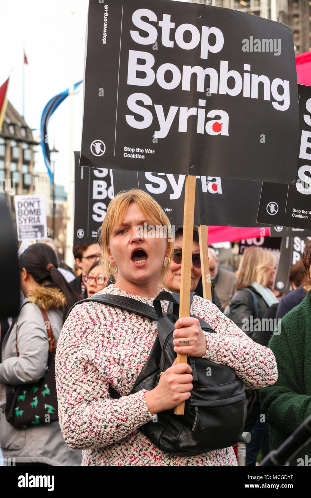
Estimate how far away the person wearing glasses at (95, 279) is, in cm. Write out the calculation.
Endpoints: (99, 260), (84, 297)
Physical size ≈ 36.8 cm
Size in the image = √((99 - 84)² + (297 - 260)²) = 40 px
Focal length ≈ 580 px
Depth = focal length × physical size / size in the image = 580 × 36.8 / 40 = 533.6 cm
